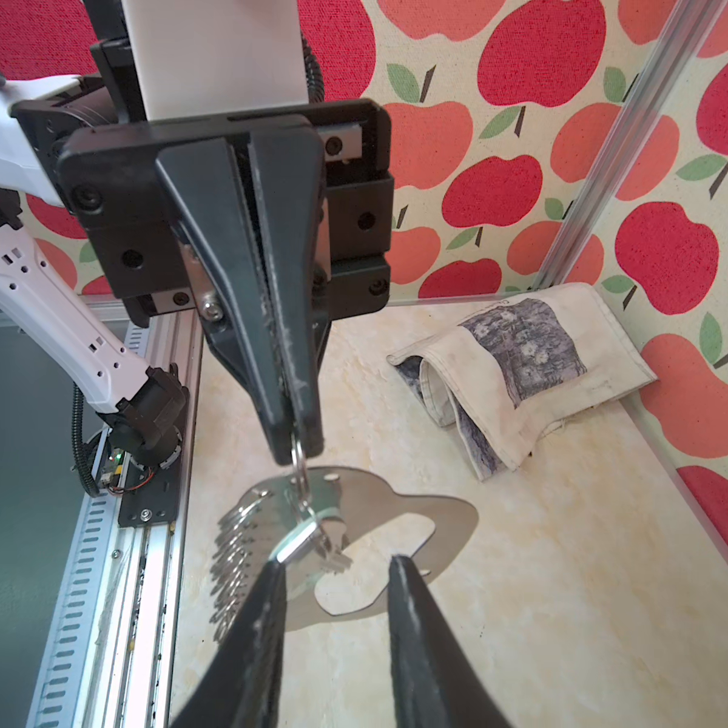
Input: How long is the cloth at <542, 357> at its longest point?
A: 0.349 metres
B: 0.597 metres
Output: A
